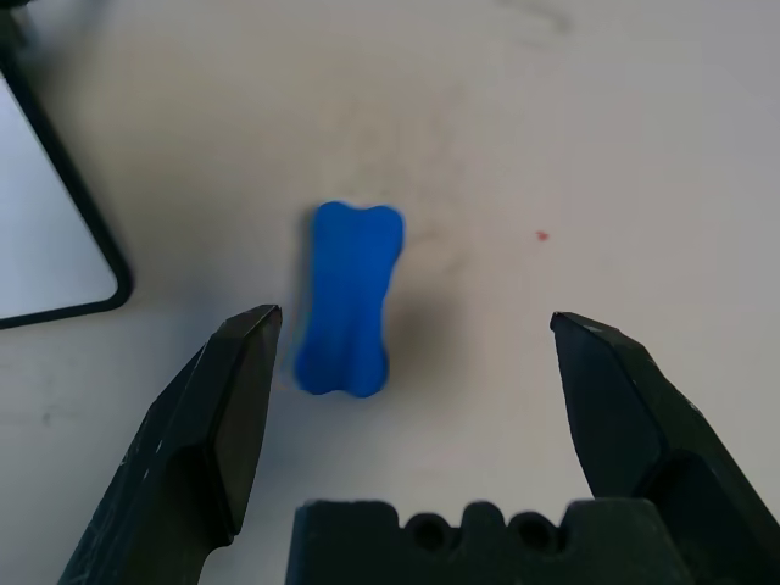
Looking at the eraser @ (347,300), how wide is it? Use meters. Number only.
0.032
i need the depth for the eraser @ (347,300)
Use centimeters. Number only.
16.4
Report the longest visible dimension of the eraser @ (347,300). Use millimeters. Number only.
63
